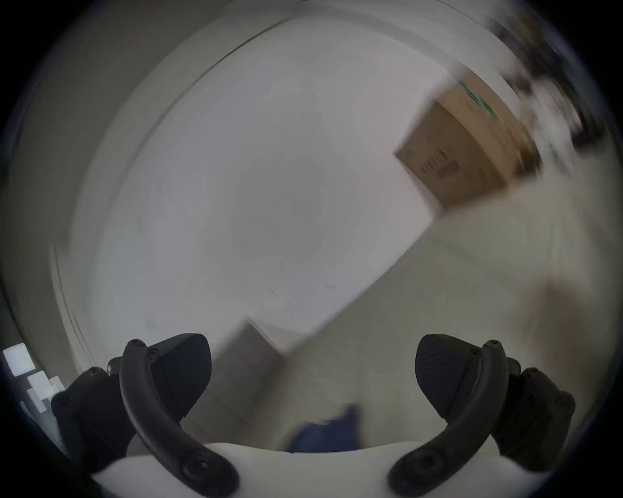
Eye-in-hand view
Can you tell me which is farther away, the point at (343, 186) or the point at (395, 370)?
The more distant is the point at (343, 186).
how far is the point at (198, 323) from the point at (280, 378) in real life
85.4 cm
Report the depth value at the point at (343, 146).
Roughly 108.0 cm.
Would the point at (198, 323) be more than 100 cm from the camera in this shot?
Yes
camera to the point at (254, 297) distance pls
Depth: 119.8 cm.
Report the depth value at the point at (280, 378).
Somewhere near 87.7 cm.
